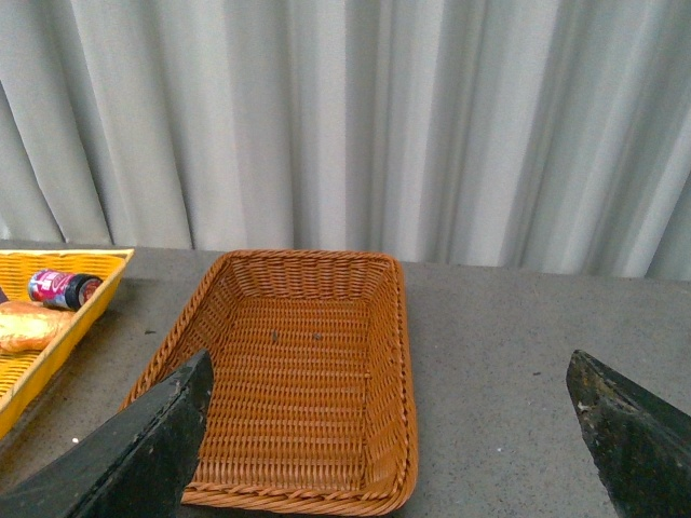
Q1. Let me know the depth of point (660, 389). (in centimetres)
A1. 46.5 cm

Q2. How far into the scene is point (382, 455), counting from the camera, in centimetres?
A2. 35.5 cm

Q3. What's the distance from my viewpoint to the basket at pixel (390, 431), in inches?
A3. 14.3 in

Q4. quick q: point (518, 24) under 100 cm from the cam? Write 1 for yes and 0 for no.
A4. 1

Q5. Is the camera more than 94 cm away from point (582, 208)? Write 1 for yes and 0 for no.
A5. 0

